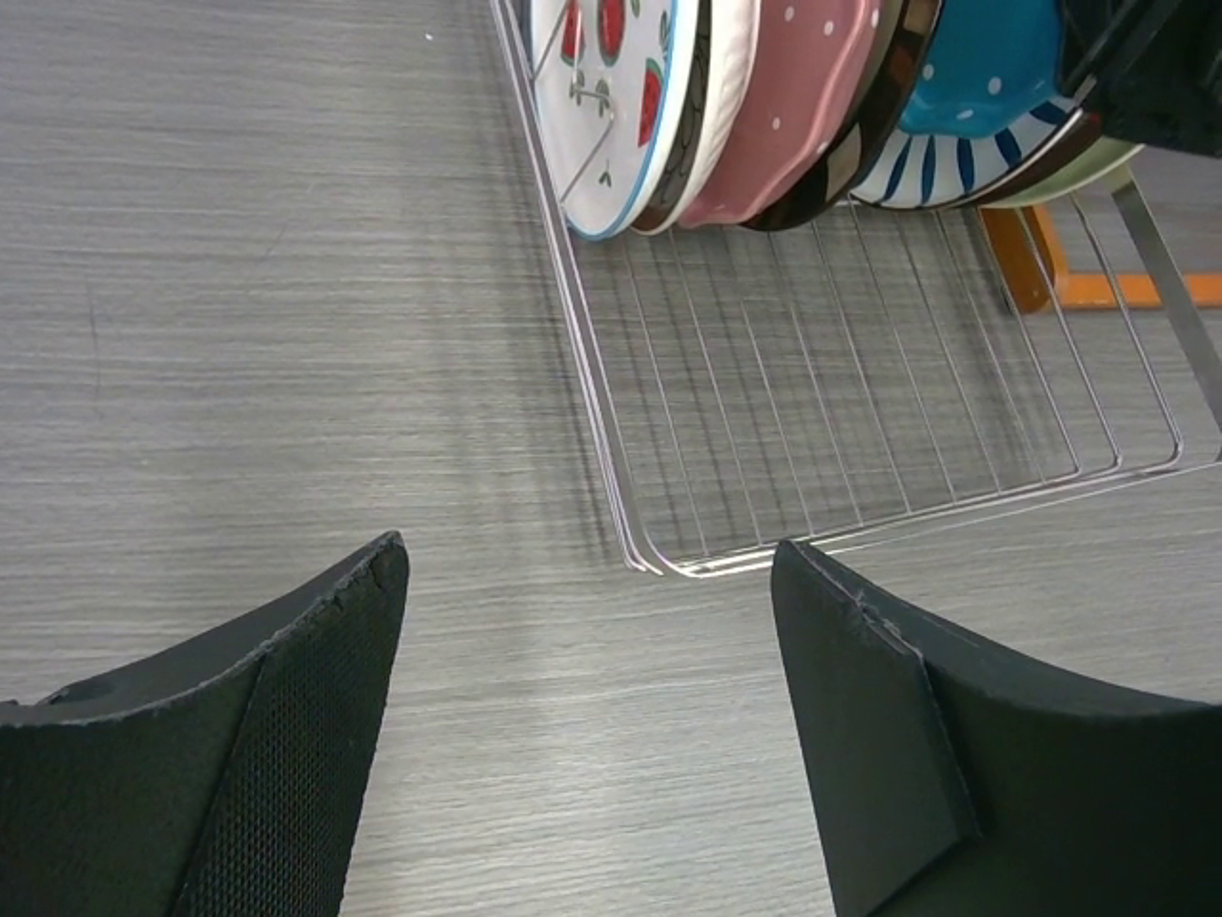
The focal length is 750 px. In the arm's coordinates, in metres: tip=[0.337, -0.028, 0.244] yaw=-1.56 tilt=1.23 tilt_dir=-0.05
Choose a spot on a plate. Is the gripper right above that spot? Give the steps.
Plate: pixel (613, 58)
Where the gripper would land: (515, 660)
Gap right in the picture ≈ 0.027 m
Gap up in the picture ≈ 0.262 m
Picture right, in the arm's axes = (cos(yaw), sin(yaw)) = (cos(-1.56), sin(-1.56)) = (0.011, -1.000)
Picture up, in the arm's axes = (-sin(yaw), cos(yaw)) = (1.000, 0.011)
Move = gap right · picture right + gap up · picture up = 0.027 · (0.011, -1.000) + 0.262 · (1.000, 0.011) = (0.262, -0.024) m
New position = tip + move = (0.337, -0.028) + (0.262, -0.024) = (0.599, -0.052) m
Length of the move = √(0.262² + (-0.024)²) = 0.263 m
Lined up (within 0.02 m)? 0.263 ≥ 0.02, so no
